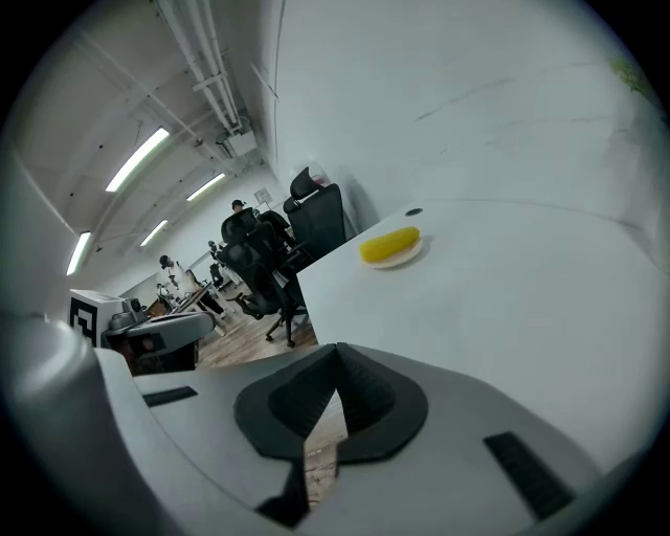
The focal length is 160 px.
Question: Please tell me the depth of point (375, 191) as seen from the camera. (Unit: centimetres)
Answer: approximately 92.5 centimetres

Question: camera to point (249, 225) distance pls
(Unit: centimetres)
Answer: approximately 112.0 centimetres

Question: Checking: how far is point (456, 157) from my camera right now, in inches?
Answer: approximately 15.3 inches

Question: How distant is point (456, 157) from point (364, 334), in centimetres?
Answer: approximately 60.7 centimetres

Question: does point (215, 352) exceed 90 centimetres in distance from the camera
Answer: yes

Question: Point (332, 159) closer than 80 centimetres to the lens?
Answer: no

